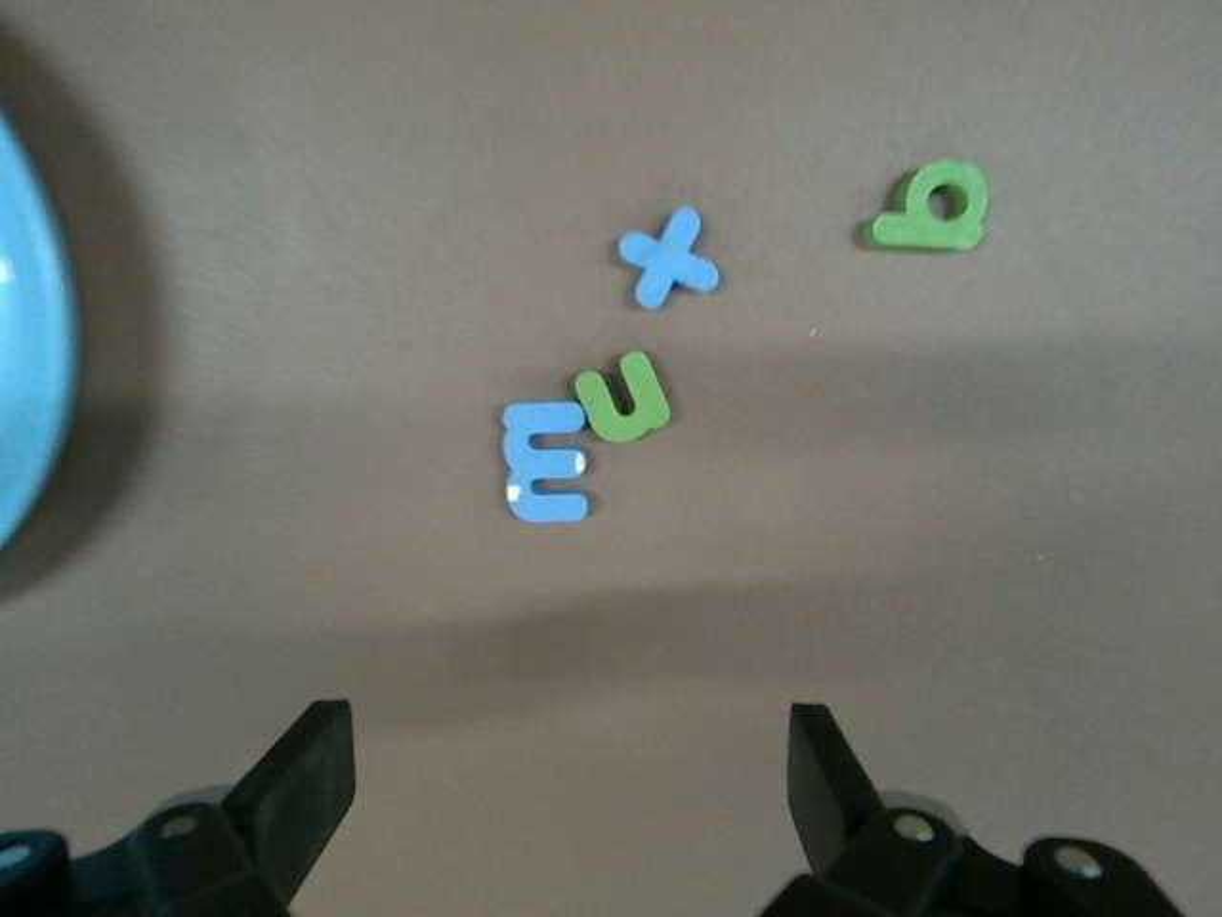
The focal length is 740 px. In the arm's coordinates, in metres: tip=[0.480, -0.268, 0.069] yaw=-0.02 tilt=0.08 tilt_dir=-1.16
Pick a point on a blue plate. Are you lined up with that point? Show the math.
Blue plate: pixel (35, 285)
Where the gripper would land: (577, 624)
Error right in the image ≈ -0.137 m
Error up in the image ≈ 0.106 m
Image right, in the arm's axes = (cos(yaw), sin(yaw)) = (cos(-0.02), sin(-0.02)) = (1.000, -0.020)
Image up, in the arm's axes = (-sin(yaw), cos(yaw)) = (0.020, 1.000)
Move = error right × image right + error up × image up = -0.137 × (1.000, -0.020) + 0.106 × (0.020, 1.000) = (-0.135, 0.109) m
Target = tip + move = (0.480, -0.268) + (-0.135, 0.109) = (0.345, -0.159) m
Length of the move = √((-0.135)² + 0.109²) = 0.174 m
Lined up (within 0.02 m)? 0.174 ≥ 0.02, so no
